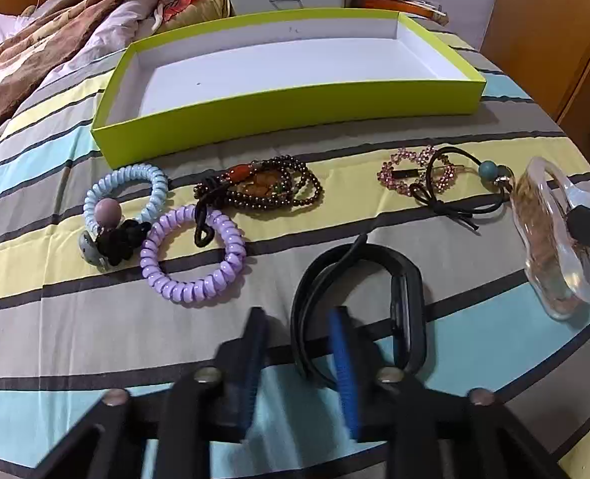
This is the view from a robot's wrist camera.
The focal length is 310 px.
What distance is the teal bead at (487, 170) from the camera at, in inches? I'd say 6.1 inches.
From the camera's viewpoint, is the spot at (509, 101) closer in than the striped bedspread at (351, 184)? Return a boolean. false
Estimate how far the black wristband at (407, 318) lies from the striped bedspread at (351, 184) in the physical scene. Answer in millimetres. 79 millimetres or so.
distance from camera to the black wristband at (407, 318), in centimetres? It's roughly 11.6 centimetres from the lens.
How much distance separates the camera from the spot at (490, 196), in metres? I'd say 0.160 metres.
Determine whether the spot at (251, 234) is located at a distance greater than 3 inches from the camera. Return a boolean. true
